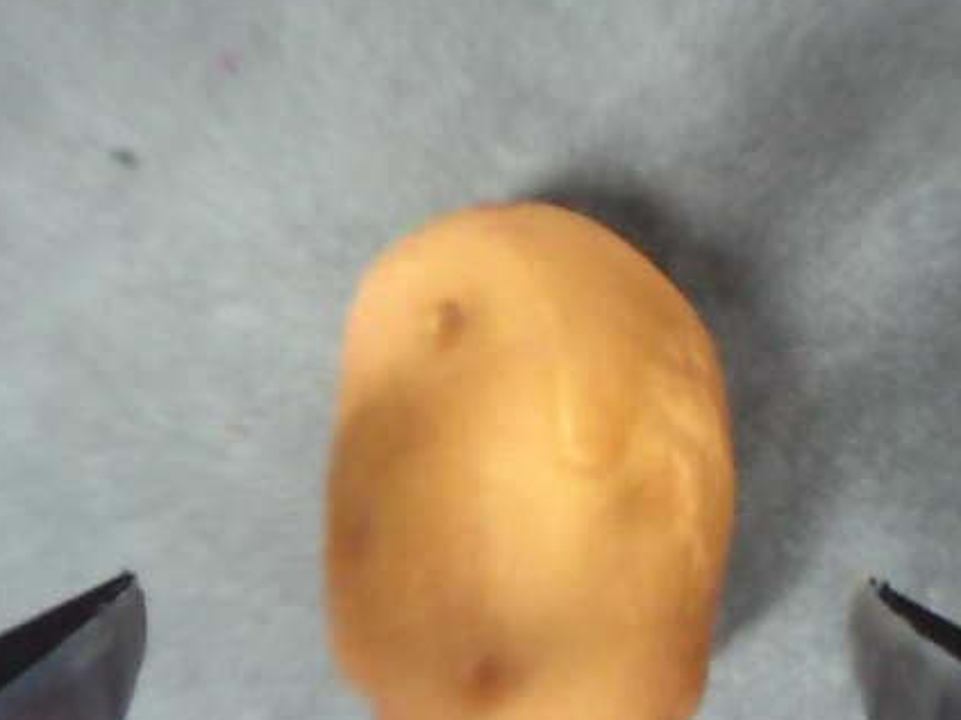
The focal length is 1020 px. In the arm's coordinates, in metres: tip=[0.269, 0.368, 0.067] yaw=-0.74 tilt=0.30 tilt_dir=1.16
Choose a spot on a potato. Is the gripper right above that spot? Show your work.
Potato: pixel (530, 498)
Going straight down, the gripper lands at: (514, 600)
Offset right in the image ~ 0.002 m
Offset up in the image ~ 0.014 m
Image right, in the arm's axes = (cos(yaw), sin(yaw)) = (cos(-0.74), sin(-0.74)) = (0.738, -0.674)
Image up, in the arm's axes = (-sin(yaw), cos(yaw)) = (0.674, 0.738)
Move = offset right * image right + offset up * image up = 0.002 * (0.738, -0.674) + 0.014 * (0.674, 0.738) = (0.011, 0.009) m
Goal = tip + move = (0.269, 0.368) + (0.011, 0.009) = (0.280, 0.377) m
Length of the move = sqrt(0.011**2 + 0.009**2) = 0.014 m
Lined up (within 0.02 m)? 0.014 < 0.02, so yes
